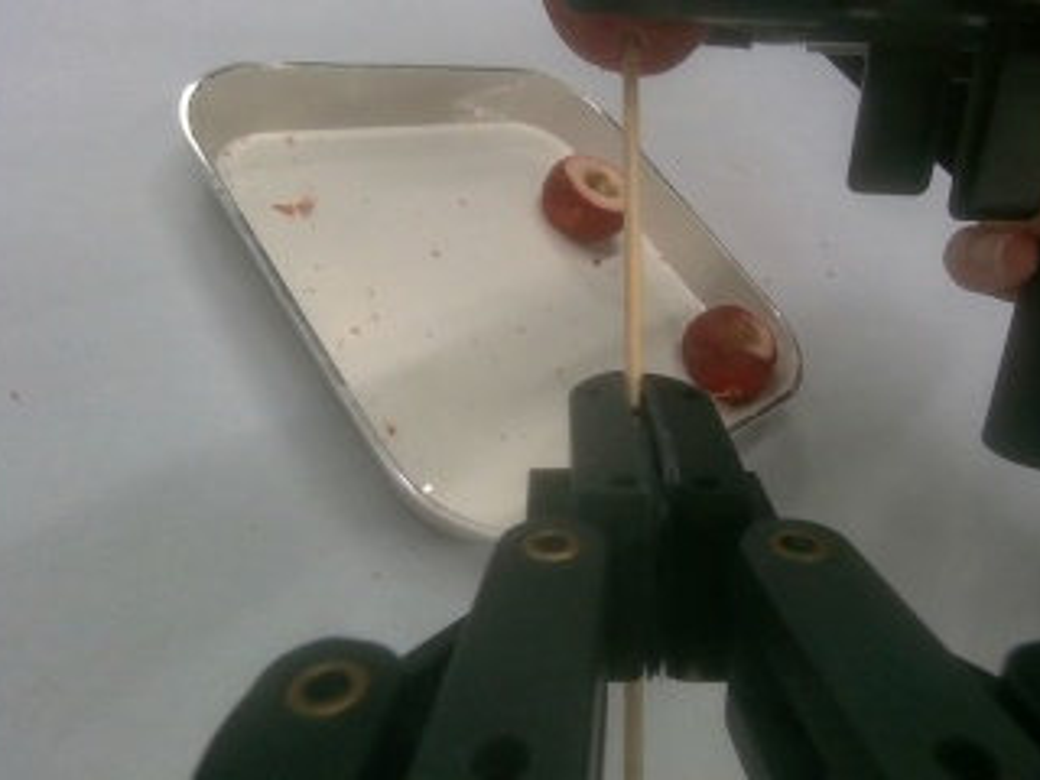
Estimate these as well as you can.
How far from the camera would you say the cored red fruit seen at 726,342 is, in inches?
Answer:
About 8.4 inches from the camera.
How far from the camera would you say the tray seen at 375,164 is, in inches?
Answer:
About 8.3 inches from the camera.
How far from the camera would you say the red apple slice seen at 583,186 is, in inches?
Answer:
About 8.8 inches from the camera.
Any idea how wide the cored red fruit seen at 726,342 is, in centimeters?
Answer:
Close to 2.7 centimeters.
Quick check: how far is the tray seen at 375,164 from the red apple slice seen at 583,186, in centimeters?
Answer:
Around 6.4 centimeters, point to point.
